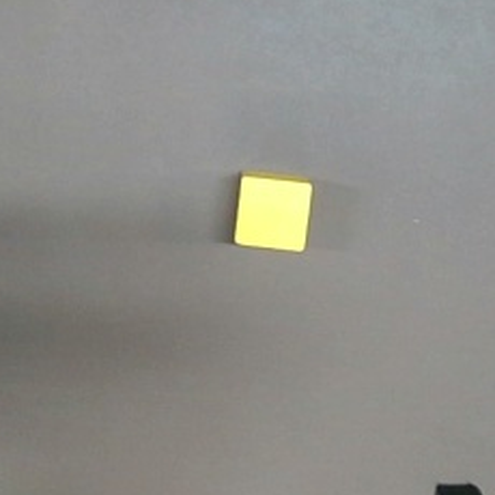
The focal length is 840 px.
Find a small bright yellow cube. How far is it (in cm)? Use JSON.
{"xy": [276, 201], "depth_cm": 59.7}
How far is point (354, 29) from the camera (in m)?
0.618
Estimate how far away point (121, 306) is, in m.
0.646
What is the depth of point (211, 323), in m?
0.648
